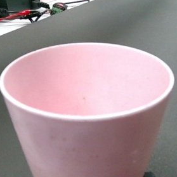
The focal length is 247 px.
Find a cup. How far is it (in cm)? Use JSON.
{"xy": [86, 132], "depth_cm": 8.2}
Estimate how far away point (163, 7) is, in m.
0.646
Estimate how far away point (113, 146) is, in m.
0.088
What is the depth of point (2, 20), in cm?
58.0
